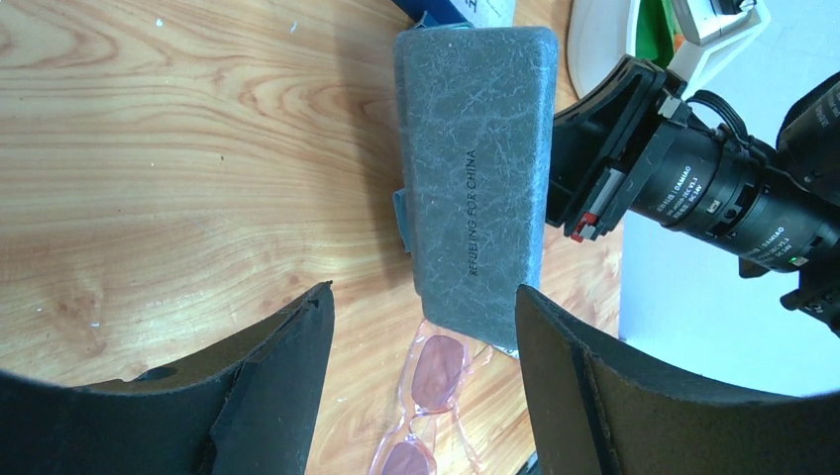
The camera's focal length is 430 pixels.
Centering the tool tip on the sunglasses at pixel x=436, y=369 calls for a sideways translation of 8mm right.
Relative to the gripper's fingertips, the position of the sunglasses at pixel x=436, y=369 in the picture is lower.
